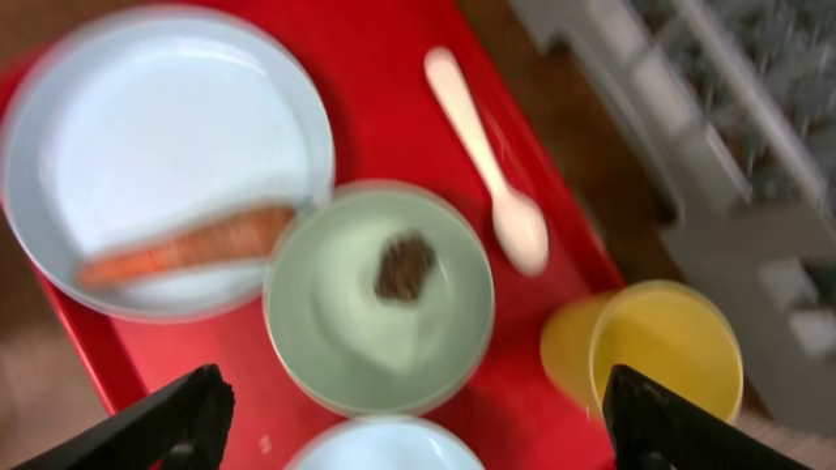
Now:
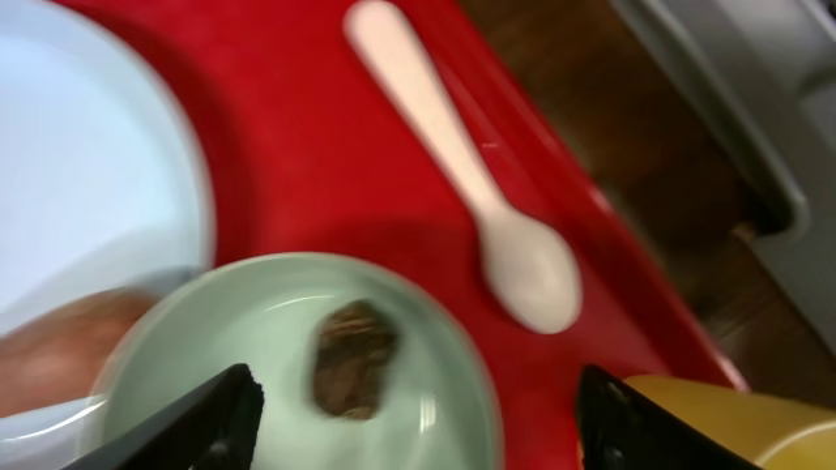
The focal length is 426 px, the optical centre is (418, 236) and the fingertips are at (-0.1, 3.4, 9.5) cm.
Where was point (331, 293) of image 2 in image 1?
[396, 222]
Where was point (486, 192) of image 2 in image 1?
[498, 178]
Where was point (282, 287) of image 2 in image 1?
[370, 213]
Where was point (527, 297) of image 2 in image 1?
[517, 248]
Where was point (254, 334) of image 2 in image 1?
[346, 244]
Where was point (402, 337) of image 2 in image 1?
[436, 257]
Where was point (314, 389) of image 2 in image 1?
[378, 285]
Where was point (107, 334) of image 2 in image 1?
[272, 220]
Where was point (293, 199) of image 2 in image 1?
[376, 165]
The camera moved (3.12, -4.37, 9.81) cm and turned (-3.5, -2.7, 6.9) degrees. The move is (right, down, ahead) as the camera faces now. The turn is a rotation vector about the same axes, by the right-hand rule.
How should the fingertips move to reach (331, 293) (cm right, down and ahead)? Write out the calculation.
In image 1: (396, 222)
Lens distortion: small
Corrected for the turn = (396, 222) rotated by (3.5, 2.7, -6.9) degrees = (413, 198)
Shift in y = 198 - 293 = -95 px
Pixels from centre = 198 - 236 = -38 px
Depth = (focal length * move down - pixels from centre * move ahead) / shift = (426 * (-4.37) - (-38) * 9.81) / (-95) = (-1861.62 - (-372.78)) / (-95) = -1488.84 / (-95) = 15.7 cm
Right of the camera = (x - centre x) * depth / focal length = (331 - 418) * 15.7 / 426 = -3.2 cm
Down from the camera = (y - centre y) * depth / focal length = (293 - 236) * 15.7 / 426 = 2.1 cm
From the fingertips = (right, down, depth) - fingertips = (-3.2, 2.1, 15.7) - (-0.1, 3.4, 9.5) = (-3.1, -1.3, 6.2) cm
Is that point where the fingertips would close? no
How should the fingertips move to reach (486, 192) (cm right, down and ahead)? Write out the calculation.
In image 1: (498, 178)
Lens distortion: small
Corrected for the turn = (498, 178) rotated by (3.5, 2.7, -6.9) degrees = (511, 140)
Shift in y = 140 - 192 = -52 px
Pixels from centre = 140 - 236 = -96 px
Depth = (focal length * move down - pixels from centre * move ahead) / shift = (426 * (-4.37) - (-96) * 9.81) / (-52) = (-1861.62 - (-941.76)) / (-52) = -919.86 / (-52) = 17.7 cm
Right of the camera = (x - centre x) * depth / focal length = (486 - 418) * 17.7 / 426 = 2.8 cm
Down from the camera = (y - centre y) * depth / focal length = (192 - 236) * 17.7 / 426 = -1.8 cm
From the fingertips = (right, down, depth) - fingertips = (2.8, -1.8, 17.7) - (-0.1, 3.4, 9.5) = (2.9, -5.2, 8.2) cm
Is that point where the fingertips would close? no
